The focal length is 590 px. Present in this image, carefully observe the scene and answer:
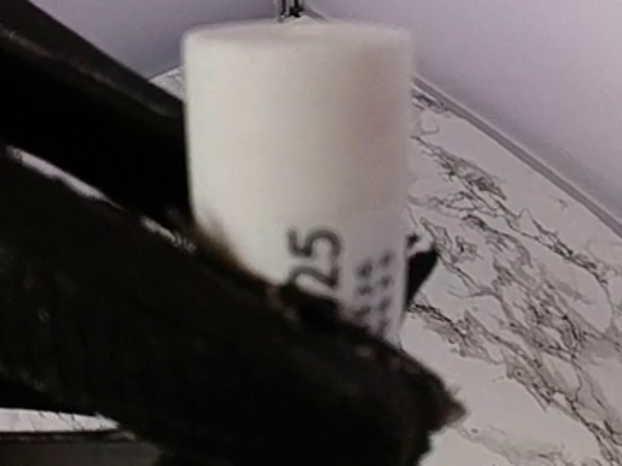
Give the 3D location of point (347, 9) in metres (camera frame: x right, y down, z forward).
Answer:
(0.056, -0.327, 0.830)

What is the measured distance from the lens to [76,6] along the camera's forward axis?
0.690m

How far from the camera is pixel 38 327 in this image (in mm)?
36

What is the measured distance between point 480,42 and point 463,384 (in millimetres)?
409

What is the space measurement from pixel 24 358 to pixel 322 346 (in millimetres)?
21

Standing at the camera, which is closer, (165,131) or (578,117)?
(165,131)

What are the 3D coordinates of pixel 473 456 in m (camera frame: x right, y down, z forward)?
(0.130, 0.178, 0.440)

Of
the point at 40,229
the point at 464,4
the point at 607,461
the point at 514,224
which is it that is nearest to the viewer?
the point at 40,229

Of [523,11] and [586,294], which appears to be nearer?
[586,294]

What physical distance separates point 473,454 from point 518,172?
0.334m

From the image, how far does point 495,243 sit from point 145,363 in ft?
1.887

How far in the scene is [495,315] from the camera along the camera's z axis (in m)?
0.525

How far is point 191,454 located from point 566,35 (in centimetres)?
63.9

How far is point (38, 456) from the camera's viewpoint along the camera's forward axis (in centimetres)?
4.8

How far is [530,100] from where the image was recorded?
2.134 ft

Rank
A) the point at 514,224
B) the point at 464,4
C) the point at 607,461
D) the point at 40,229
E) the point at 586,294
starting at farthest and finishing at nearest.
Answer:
1. the point at 464,4
2. the point at 514,224
3. the point at 586,294
4. the point at 607,461
5. the point at 40,229

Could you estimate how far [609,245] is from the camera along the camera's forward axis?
22.61 inches

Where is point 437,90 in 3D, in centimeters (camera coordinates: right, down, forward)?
(16.8, -18.7, 75.9)

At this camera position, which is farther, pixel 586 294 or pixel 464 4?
pixel 464 4

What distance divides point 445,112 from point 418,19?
5.28 inches

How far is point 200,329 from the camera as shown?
3.9 cm

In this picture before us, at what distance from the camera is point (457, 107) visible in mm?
725

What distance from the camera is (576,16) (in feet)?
1.800
